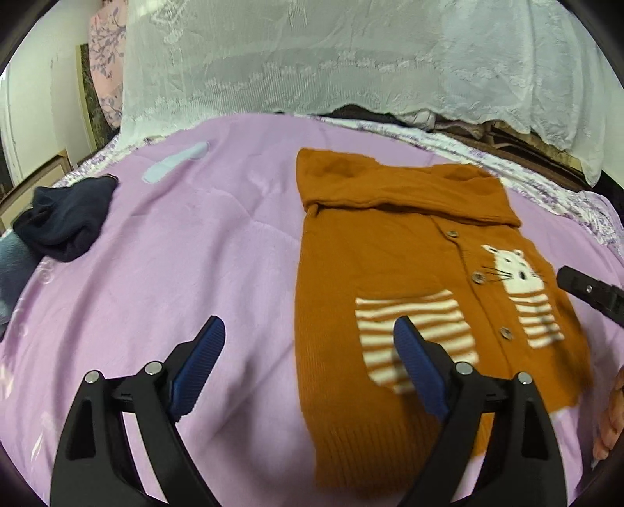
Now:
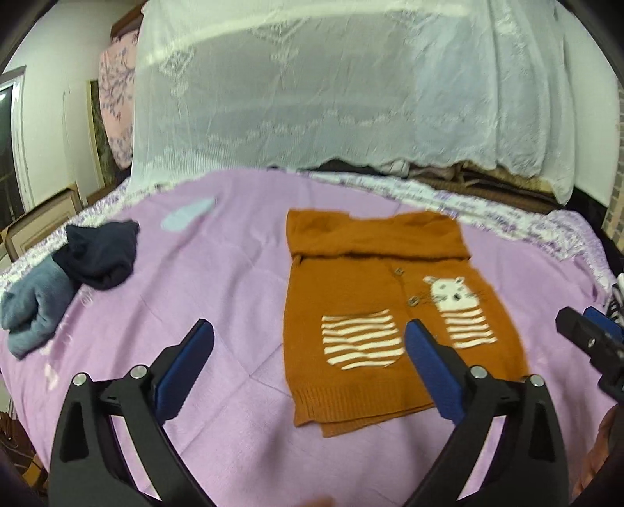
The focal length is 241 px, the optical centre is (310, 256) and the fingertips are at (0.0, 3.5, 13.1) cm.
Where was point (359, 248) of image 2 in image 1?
[396, 199]
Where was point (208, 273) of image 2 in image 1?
[186, 231]
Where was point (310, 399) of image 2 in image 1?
[342, 448]
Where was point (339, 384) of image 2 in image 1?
[389, 422]
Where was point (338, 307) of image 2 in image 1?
[378, 283]
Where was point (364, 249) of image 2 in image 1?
[403, 200]
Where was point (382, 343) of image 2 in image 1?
[448, 345]
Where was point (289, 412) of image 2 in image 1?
[307, 466]
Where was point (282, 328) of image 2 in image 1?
[292, 317]
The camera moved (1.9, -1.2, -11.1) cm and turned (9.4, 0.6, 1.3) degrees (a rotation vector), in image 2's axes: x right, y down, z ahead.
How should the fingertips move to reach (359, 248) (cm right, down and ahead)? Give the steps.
In image 1: (396, 199)
Lens distortion: too large to triangulate
Depth by eye ≈ 38.4 cm
Right of the camera = (x - centre x) · depth / focal length = (359 - 310) · 38.4 / 241 = 7.8 cm
Down from the camera = (y - centre y) · depth / focal length = (248 - 256) · 38.4 / 241 = -1.3 cm
Offset = (right, down, depth) - fingertips = (7.8, -1.3, 38.4) - (0.0, 3.5, 13.1) = (7.8, -4.8, 25.3) cm
Between the fingers? no
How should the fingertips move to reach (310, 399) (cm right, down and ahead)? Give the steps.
In image 1: (342, 448)
Lens distortion: too large to triangulate
Depth by eye ≈ 19.4 cm
Right of the camera ≈ 0.0 cm
Down from the camera ≈ 13.2 cm
Offset = (right, down, depth) - fingertips = (0.0, 13.2, 19.4) - (0.0, 3.5, 13.1) = (0.0, 9.7, 6.3) cm
Between the fingers? no
